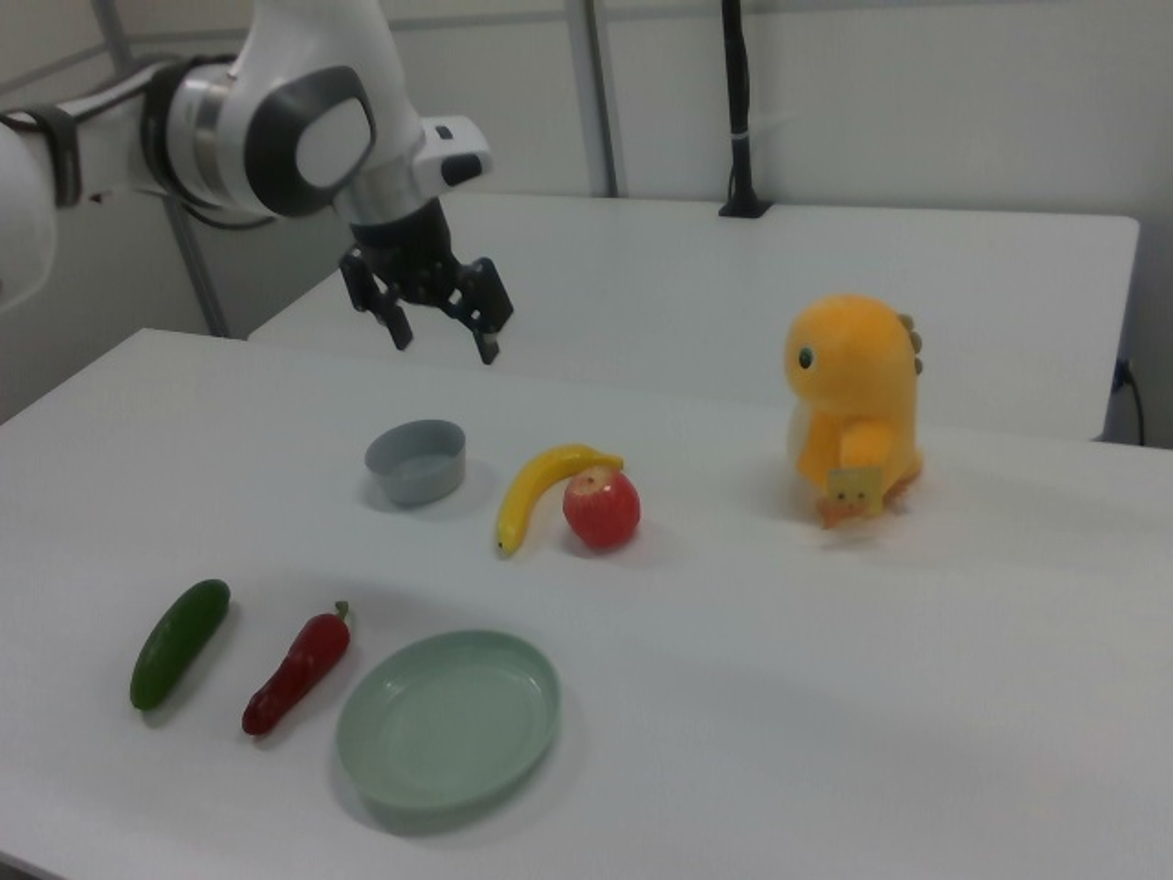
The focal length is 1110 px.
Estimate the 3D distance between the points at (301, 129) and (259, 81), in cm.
4.3
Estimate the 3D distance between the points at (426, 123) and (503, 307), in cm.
16.2
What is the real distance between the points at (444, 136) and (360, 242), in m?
0.109
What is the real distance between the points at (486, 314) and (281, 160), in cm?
24.5
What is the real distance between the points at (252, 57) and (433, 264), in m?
0.230
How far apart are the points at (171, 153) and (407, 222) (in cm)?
18.7
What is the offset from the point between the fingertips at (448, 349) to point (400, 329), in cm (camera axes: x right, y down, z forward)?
-4.4, -1.9, 0.3
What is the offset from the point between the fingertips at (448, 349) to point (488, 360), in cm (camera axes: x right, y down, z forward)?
3.9, 1.2, -3.0
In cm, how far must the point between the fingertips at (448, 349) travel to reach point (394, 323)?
5.3
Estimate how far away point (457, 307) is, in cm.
93.9
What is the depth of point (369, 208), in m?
0.848
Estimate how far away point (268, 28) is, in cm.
74.1
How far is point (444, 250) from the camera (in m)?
0.910
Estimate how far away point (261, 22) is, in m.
0.745
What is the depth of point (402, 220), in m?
0.877
